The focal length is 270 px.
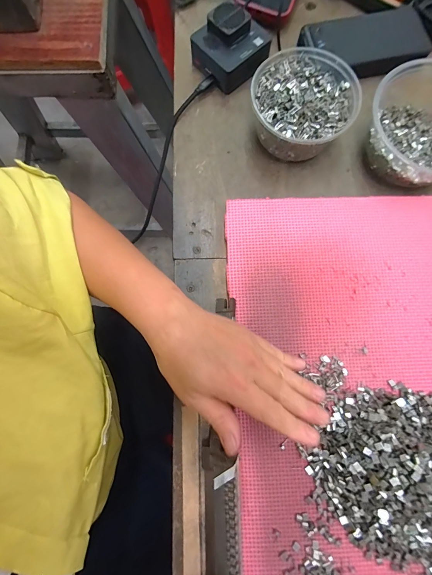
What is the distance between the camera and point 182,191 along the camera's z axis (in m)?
0.331

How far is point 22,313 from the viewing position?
0.556 ft

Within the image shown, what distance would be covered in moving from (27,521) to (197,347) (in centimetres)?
16.4

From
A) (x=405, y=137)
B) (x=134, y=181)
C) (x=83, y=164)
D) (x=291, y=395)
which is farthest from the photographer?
(x=83, y=164)

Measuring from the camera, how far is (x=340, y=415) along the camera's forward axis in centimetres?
26.4

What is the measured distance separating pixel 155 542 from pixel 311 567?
0.312 m

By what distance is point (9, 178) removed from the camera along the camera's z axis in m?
0.244

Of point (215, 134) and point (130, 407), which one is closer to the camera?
point (215, 134)

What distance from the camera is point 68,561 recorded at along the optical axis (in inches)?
7.93

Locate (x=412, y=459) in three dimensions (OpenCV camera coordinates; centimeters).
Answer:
(16.9, 14.8, 23.4)

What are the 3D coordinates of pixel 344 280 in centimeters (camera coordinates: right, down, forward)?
(13.8, -0.8, 29.3)

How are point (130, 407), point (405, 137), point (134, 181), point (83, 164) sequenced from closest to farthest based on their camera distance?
point (405, 137)
point (130, 407)
point (134, 181)
point (83, 164)

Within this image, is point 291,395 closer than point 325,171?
Yes

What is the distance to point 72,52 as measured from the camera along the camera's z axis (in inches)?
16.01

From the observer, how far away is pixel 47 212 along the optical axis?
0.852ft

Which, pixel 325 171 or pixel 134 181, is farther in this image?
pixel 134 181

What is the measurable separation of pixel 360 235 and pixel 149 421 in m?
0.506

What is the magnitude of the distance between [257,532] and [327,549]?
0.211ft

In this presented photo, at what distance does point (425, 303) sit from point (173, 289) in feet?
0.873

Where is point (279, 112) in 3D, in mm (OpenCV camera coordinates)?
(66, -183, 285)

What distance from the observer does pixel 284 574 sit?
0.244 metres

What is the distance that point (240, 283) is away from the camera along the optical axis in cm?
29.6
